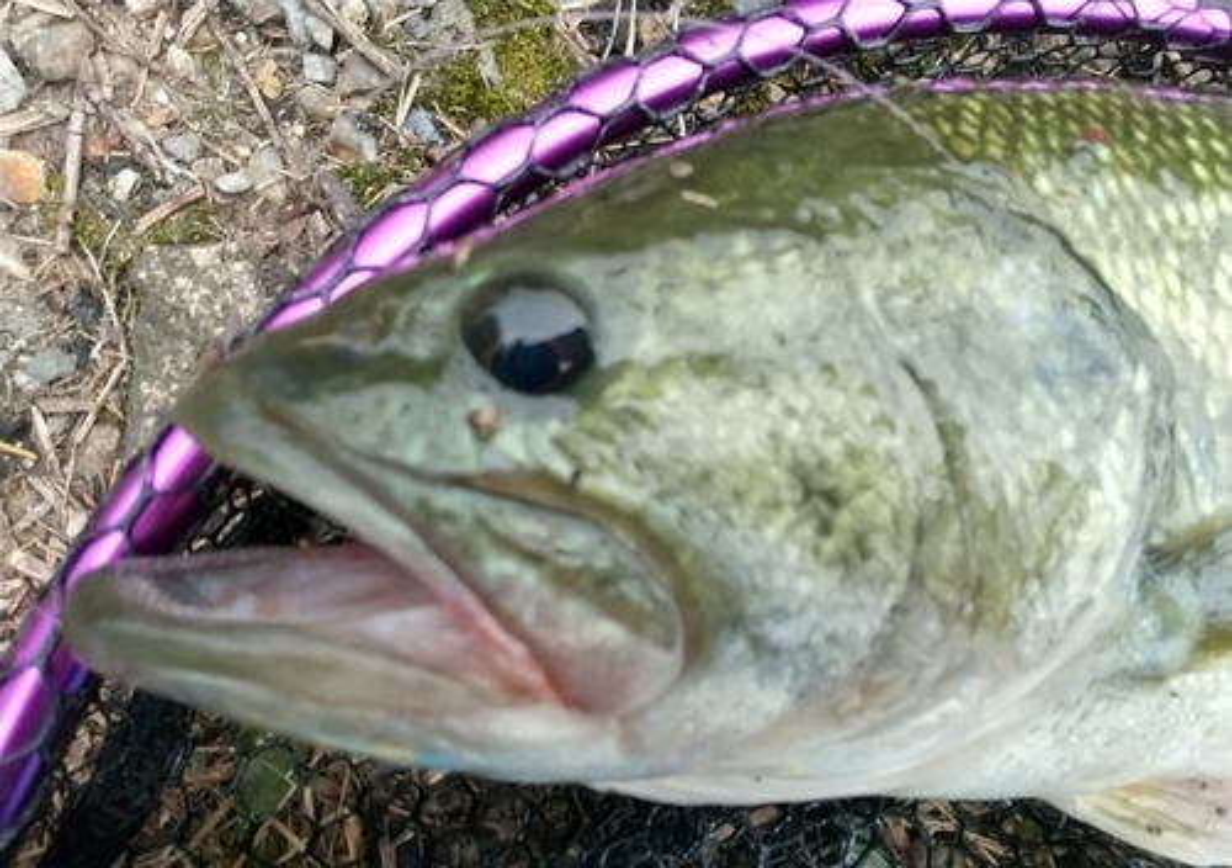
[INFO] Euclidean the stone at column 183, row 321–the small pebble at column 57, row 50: 44 millimeters
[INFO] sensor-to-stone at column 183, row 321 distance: 346 millimeters
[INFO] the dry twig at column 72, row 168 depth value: 346 millimeters
